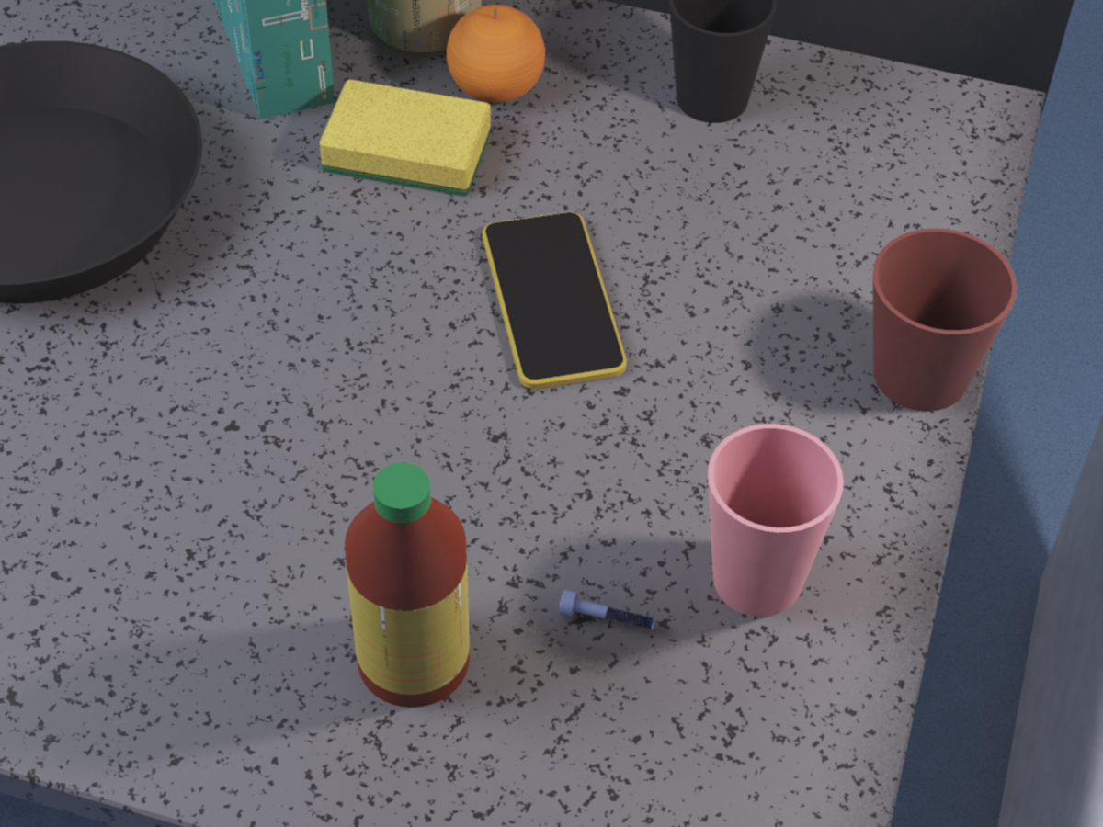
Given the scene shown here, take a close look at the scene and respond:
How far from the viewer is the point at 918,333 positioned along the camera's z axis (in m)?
1.23

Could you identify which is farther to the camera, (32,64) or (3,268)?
(32,64)

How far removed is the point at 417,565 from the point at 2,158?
1.825 ft

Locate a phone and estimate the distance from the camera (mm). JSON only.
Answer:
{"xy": [553, 300], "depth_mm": 1346}

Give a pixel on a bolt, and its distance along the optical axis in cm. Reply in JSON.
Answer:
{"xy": [601, 611], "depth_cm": 118.8}

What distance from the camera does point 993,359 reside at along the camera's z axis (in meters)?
2.14

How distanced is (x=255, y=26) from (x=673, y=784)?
616 millimetres

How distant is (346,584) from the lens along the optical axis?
1.21 m

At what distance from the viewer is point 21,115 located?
1456 millimetres

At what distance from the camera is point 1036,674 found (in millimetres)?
1785

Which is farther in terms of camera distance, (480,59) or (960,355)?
(480,59)

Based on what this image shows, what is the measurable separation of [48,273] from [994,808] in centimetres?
98.1

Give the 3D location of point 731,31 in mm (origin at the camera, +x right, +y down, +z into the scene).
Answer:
(133, -282, 1470)

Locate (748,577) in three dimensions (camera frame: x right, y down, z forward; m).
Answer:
(0.115, 0.096, 1.163)

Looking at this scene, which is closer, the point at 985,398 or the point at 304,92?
the point at 304,92

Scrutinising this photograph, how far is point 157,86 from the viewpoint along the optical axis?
4.688 feet

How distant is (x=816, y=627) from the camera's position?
119.7cm

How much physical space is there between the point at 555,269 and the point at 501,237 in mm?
48

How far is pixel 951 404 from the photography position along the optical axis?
130.5 cm
